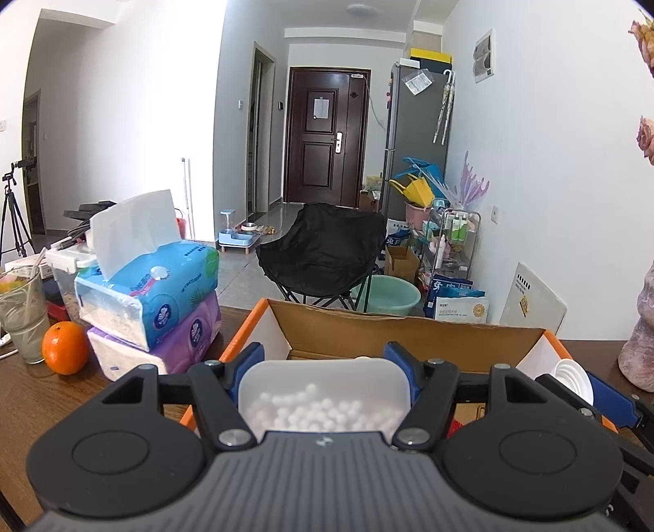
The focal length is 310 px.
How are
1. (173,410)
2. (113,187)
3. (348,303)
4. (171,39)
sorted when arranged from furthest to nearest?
1. (113,187)
2. (171,39)
3. (348,303)
4. (173,410)

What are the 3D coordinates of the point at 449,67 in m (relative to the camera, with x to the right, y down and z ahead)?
(1.113, -1.845, 2.128)

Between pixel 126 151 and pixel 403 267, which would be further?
pixel 126 151

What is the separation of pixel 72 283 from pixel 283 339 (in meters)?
0.255

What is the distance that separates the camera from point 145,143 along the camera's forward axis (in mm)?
2203

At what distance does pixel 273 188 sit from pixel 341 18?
8.210 feet

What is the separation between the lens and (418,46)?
253.3cm

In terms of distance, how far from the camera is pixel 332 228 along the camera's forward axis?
1.506 meters

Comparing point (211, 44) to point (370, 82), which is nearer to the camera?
point (211, 44)

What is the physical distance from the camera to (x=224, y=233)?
254.2 cm

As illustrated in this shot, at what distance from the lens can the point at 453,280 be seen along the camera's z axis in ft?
5.519

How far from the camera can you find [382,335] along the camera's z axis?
11.96 inches

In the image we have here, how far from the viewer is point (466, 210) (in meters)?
1.879

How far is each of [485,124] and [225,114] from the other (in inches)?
80.51

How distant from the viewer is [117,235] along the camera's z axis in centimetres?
21.8

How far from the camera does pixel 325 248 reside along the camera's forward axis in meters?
1.512

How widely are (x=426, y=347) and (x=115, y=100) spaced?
3.240 meters

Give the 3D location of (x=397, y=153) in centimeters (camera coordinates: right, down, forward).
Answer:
(62.8, -105.2, 249.4)

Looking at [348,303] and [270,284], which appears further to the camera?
[270,284]

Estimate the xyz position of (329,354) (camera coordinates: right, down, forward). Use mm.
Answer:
(4, 87, 322)

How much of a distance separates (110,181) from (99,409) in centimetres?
326.1

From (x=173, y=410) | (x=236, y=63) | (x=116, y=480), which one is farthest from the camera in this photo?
(x=236, y=63)

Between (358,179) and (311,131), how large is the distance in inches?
37.81
